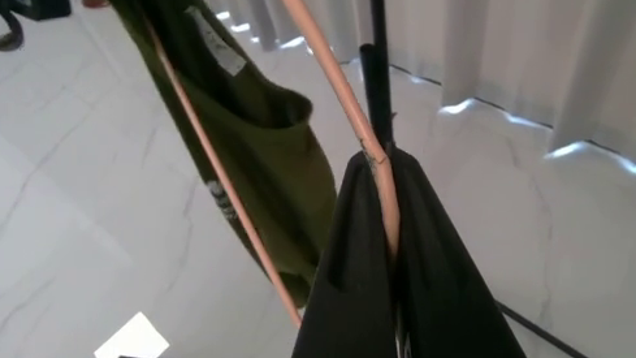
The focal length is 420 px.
From where the picture was taken, the surface at (12, 261) is about 144 cm away.
Seen from the camera, the surface at (252, 281) lies at a depth of 126 cm.
The range from the camera to the surface at (68, 335) is 124 cm.
The distance between the camera and the surface at (91, 82) comes out to 205 cm.
When the surface at (578, 340) and the surface at (490, 162) are compared by distance to the camera, the closer is the surface at (578, 340).
